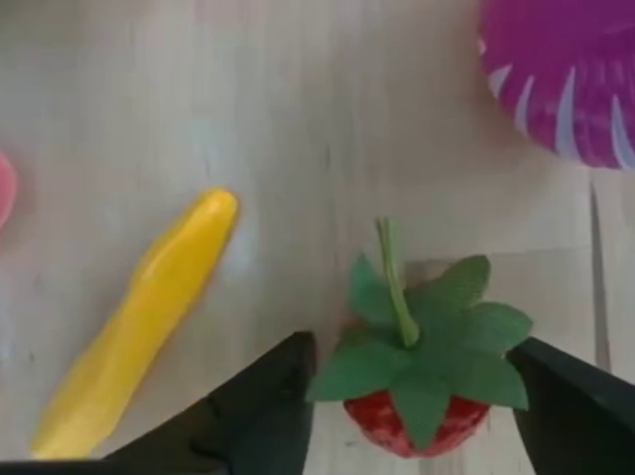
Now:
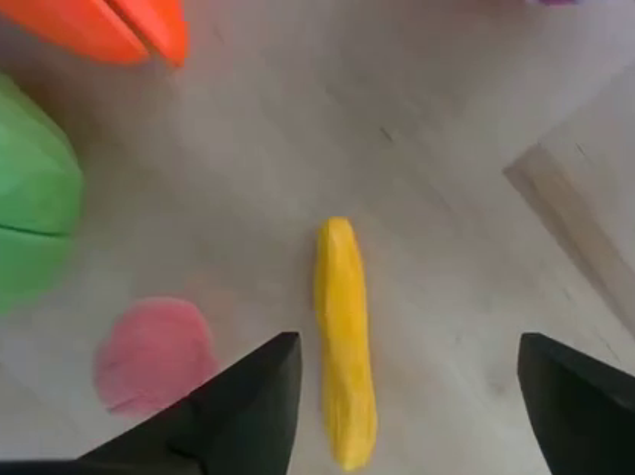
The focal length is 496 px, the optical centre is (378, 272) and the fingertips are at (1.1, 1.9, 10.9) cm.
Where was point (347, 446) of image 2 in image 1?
[56, 435]
